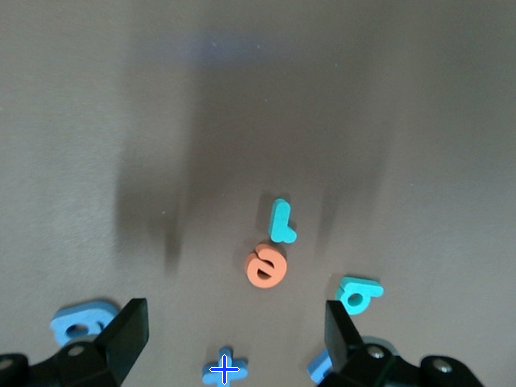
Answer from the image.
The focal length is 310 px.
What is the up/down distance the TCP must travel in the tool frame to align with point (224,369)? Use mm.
down 61

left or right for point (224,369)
left

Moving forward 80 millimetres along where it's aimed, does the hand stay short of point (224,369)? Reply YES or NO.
NO

